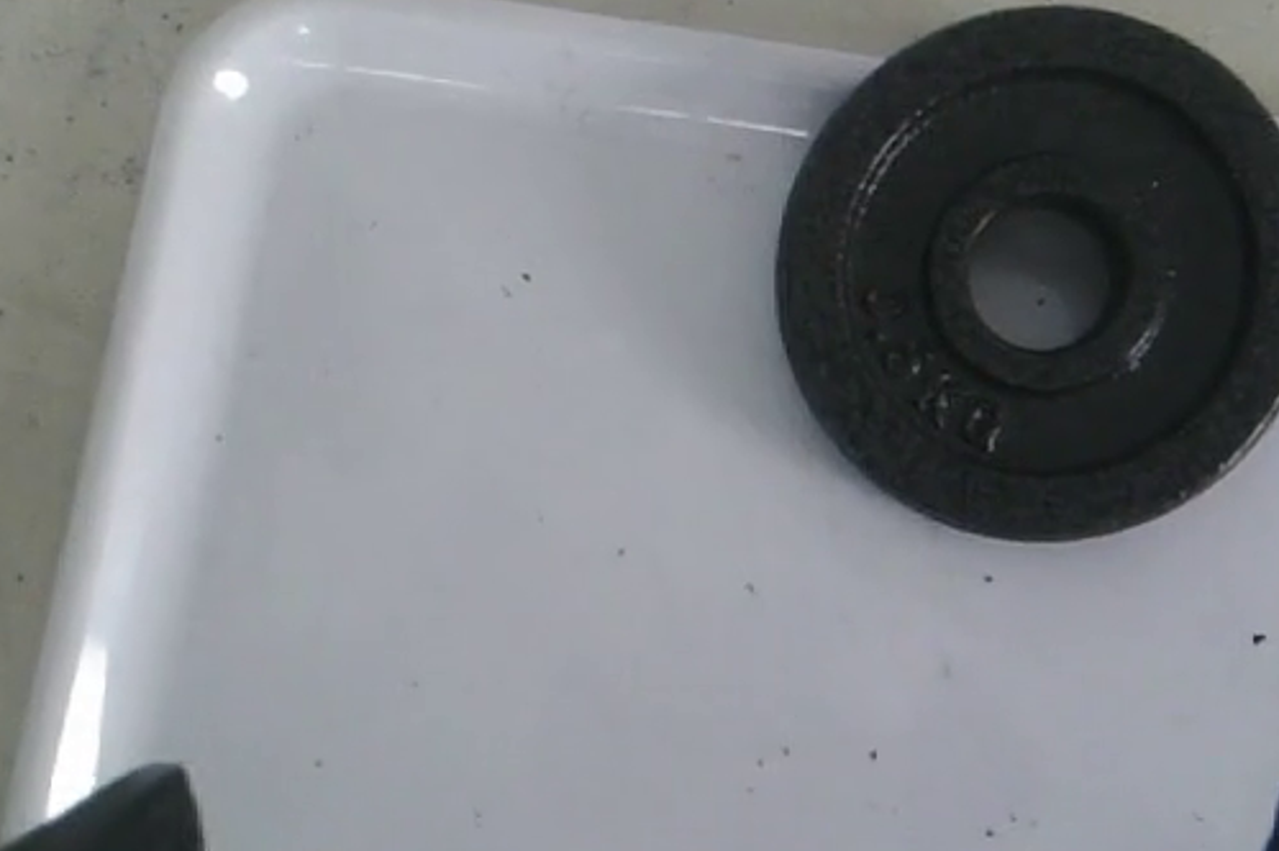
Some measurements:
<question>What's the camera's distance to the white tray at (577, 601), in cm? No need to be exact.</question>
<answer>23 cm, roughly.</answer>
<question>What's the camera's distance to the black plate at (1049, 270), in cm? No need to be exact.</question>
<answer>22 cm, roughly.</answer>
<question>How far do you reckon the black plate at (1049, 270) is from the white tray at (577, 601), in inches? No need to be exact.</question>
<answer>Around 4 in, point to point.</answer>
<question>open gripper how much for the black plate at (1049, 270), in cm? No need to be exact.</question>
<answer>Around 9 cm across.</answer>
